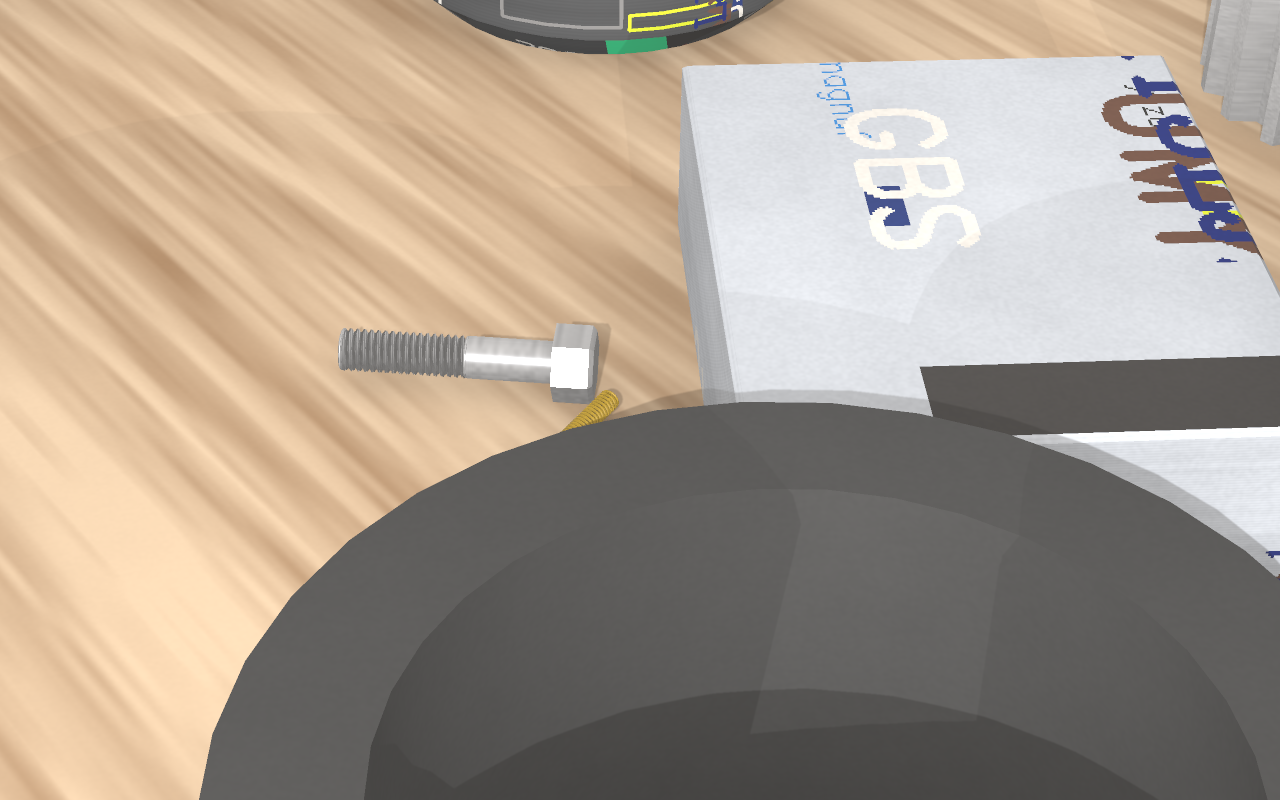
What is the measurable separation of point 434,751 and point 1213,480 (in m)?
0.103

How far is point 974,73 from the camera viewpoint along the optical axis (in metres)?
0.325

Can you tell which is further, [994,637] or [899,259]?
[899,259]

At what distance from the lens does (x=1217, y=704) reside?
0.663ft

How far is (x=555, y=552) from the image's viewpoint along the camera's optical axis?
0.712ft

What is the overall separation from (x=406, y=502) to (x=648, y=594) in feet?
0.086

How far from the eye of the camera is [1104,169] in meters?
0.306

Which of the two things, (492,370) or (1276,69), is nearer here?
(492,370)

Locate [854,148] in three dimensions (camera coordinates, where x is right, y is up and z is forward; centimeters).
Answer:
(2.9, 3.4, 30.9)

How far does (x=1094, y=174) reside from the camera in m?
0.305

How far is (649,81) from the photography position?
37.8 cm

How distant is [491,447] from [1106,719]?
0.353 ft

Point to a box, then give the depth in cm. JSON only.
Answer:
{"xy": [990, 264], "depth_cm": 28.8}

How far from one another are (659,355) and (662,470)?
0.096m

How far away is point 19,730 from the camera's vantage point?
261 mm

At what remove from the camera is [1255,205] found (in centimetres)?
35.1

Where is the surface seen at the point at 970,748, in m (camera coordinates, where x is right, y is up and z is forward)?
(0.034, -0.036, 0.237)

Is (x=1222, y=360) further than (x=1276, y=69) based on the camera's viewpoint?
No
